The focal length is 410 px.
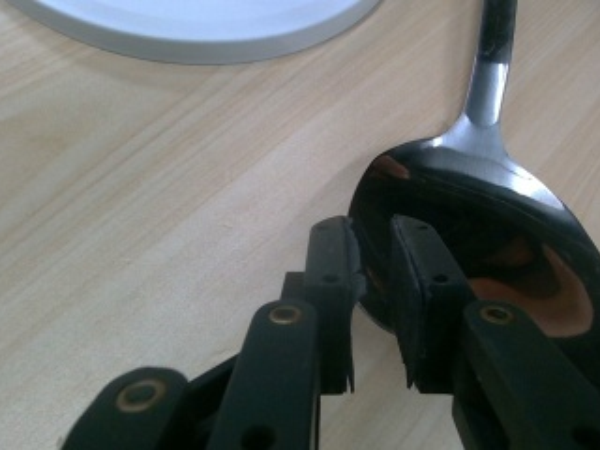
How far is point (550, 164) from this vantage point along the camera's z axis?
174 millimetres

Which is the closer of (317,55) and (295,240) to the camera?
(295,240)

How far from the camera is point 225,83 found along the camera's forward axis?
0.168 metres

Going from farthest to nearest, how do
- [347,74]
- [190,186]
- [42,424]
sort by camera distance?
[347,74], [190,186], [42,424]

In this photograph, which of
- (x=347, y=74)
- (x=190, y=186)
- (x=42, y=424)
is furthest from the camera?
(x=347, y=74)

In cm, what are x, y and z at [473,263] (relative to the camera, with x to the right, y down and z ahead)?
(6.5, 1.4, 14.7)

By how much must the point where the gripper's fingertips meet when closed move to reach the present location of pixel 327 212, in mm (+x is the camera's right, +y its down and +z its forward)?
(-8, -12, 42)

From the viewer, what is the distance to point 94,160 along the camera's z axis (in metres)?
0.151

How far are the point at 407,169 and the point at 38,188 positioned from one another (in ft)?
0.437

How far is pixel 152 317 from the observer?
0.136 metres

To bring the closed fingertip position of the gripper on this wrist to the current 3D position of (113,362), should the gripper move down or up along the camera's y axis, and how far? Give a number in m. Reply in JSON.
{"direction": "down", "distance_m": 0.035}

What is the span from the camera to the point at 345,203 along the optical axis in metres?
0.157

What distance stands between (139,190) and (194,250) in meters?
0.030

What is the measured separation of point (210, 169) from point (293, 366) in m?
0.109

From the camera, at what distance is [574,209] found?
0.551 feet

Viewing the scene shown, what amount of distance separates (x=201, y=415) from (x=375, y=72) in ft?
0.521

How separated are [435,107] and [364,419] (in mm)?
130

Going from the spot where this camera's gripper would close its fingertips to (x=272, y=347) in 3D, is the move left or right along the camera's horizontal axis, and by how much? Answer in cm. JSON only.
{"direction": "left", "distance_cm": 2.2}

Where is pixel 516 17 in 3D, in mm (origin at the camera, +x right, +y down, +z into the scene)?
(112, -107, 202)

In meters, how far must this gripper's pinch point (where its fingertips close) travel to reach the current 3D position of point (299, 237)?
0.042

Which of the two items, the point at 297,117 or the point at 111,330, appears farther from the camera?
the point at 297,117

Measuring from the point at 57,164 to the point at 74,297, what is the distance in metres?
0.049

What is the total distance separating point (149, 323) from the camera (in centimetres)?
13.5

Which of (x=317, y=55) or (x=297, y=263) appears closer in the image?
(x=297, y=263)

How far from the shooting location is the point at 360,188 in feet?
0.508

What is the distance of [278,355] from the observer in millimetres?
62

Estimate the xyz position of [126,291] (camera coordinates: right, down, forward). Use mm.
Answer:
(-57, 22, 138)
